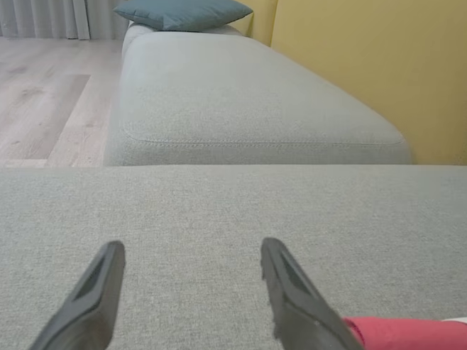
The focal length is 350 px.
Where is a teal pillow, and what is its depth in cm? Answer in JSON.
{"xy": [177, 11], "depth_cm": 146.3}
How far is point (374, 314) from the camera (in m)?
0.221
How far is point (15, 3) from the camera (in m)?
3.080
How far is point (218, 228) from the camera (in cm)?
29.2
